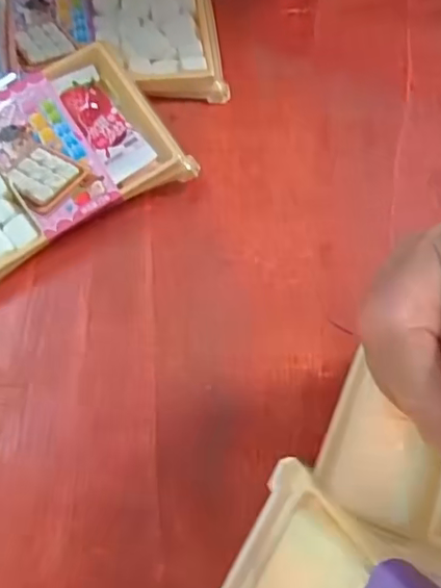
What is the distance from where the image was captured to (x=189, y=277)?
283 mm

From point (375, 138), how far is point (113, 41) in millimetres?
135

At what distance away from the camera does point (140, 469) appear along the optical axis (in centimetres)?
25.5

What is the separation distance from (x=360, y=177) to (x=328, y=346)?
8.7cm

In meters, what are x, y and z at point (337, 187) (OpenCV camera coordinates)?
(0.056, -0.051, 0.298)

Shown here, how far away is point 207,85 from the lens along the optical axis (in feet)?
0.998

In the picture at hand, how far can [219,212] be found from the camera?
11.58 inches

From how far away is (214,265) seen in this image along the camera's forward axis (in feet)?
0.934

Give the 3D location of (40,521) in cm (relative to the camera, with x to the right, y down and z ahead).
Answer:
(-7.3, 9.2, 24.8)

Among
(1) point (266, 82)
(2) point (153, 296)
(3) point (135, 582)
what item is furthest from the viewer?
(1) point (266, 82)

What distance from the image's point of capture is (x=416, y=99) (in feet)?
1.046

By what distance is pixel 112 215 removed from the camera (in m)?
0.290

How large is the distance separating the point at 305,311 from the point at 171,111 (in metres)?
0.118

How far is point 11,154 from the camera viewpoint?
0.272 metres

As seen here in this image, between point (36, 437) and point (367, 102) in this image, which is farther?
point (367, 102)

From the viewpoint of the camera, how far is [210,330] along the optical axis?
274 millimetres

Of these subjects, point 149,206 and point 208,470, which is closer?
point 208,470

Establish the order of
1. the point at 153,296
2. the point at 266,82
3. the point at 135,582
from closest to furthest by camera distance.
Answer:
the point at 135,582 < the point at 153,296 < the point at 266,82

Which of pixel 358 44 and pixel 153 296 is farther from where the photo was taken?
pixel 358 44

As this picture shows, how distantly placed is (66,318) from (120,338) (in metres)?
0.025

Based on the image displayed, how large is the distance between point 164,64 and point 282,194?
84 mm

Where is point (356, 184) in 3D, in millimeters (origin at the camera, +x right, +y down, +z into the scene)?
(66, -53, 300)

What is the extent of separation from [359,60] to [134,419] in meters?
0.211
